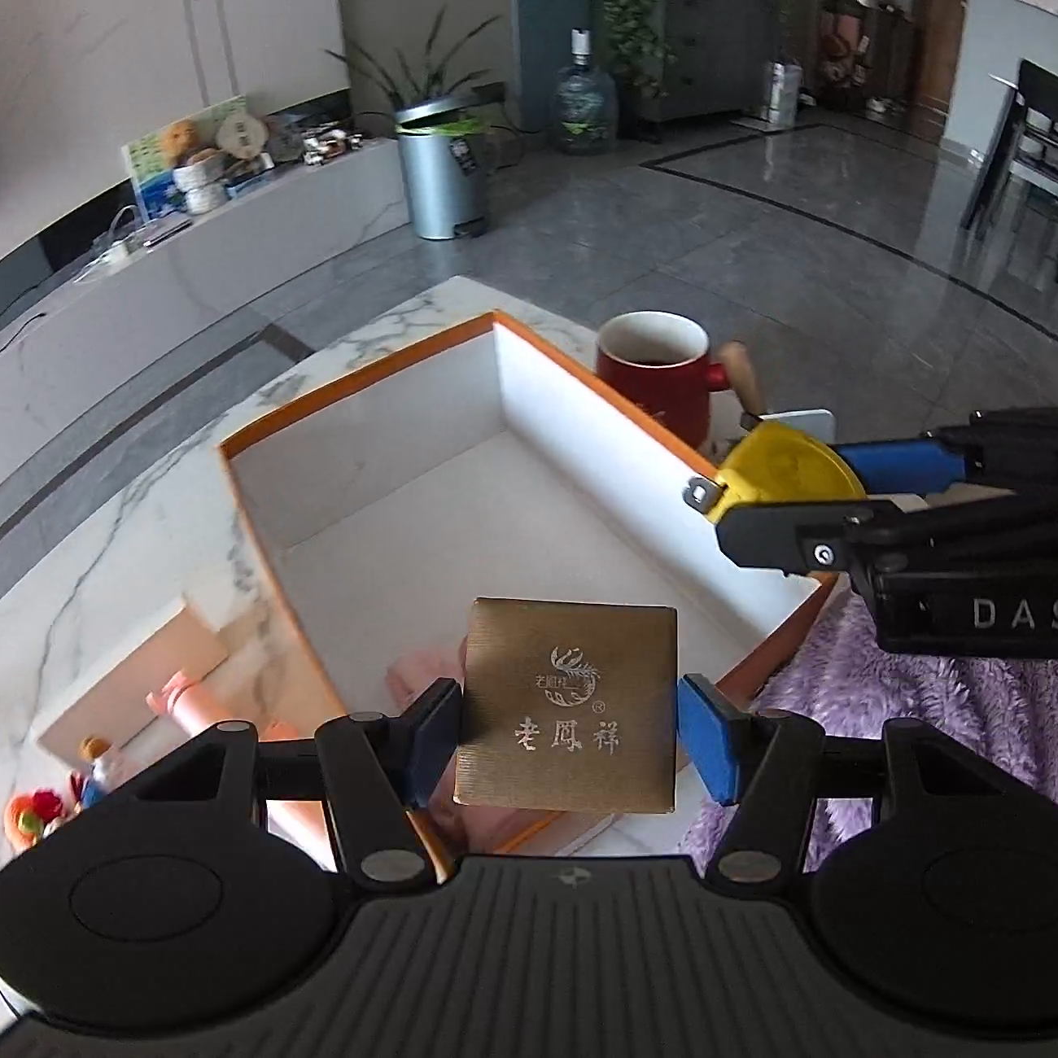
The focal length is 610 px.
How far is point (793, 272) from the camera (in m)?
1.499
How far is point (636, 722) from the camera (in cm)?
12.7
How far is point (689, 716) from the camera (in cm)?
12.1
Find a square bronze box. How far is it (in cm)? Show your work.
Position in the image: (569, 714)
Endpoints: (465, 701), (673, 712)
Size in the image = sqrt((673 - 465)^2 + (712 - 701)^2) = 208 px
Physical size: about 4.6 cm
Distance = focal length * physical size / size in the image = 610 * 4.6 / 208 = 13.5 cm
